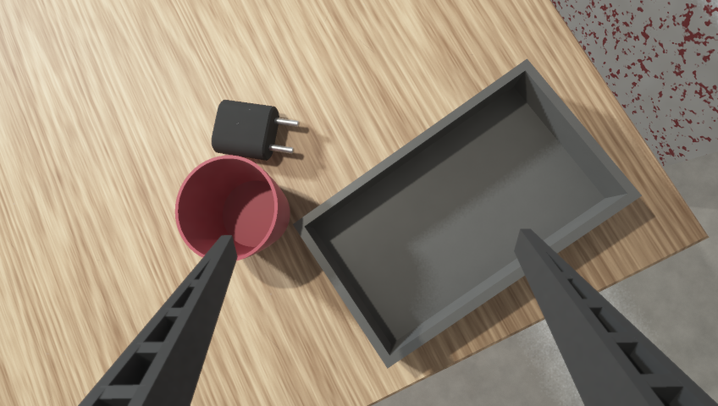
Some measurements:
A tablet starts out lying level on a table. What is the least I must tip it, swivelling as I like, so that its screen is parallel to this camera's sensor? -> 9 deg
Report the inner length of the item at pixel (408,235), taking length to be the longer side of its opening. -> 16.2 cm
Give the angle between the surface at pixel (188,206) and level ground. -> 83 deg
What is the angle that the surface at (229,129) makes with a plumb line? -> 90 deg
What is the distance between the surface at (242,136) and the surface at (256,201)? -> 4.5 cm
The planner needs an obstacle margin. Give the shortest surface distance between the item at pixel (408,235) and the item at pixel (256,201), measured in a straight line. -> 0.6 cm
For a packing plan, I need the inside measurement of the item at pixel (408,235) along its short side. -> 9.1 cm
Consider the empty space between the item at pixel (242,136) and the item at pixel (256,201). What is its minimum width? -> 1.2 cm
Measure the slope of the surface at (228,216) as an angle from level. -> 0 deg
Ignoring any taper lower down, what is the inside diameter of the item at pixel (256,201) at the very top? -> 5.9 cm
